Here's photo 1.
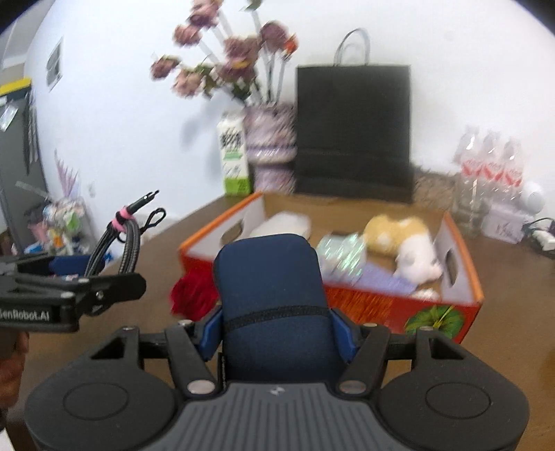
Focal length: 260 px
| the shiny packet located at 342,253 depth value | 30.5 cm |
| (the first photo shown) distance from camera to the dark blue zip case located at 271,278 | 11.9 cm |
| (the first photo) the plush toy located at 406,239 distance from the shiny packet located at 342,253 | 11.2 cm |
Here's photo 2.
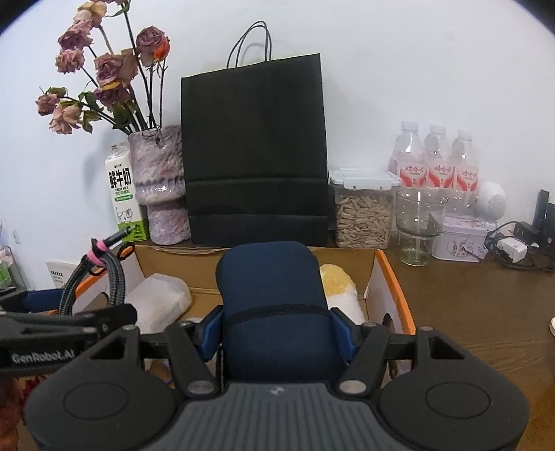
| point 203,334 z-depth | 9.4 cm |
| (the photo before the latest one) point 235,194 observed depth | 70.9 cm |
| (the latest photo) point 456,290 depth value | 30.3 cm |
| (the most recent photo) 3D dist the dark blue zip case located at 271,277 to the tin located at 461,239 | 39.7 cm |
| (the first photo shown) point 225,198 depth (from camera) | 68.7 cm |
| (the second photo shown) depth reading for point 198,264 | 32.4 cm |
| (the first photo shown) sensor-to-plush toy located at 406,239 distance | 33.7 cm |
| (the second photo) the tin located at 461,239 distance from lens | 36.0 cm |
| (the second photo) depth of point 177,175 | 46.0 cm |
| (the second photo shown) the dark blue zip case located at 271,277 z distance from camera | 12.1 cm |
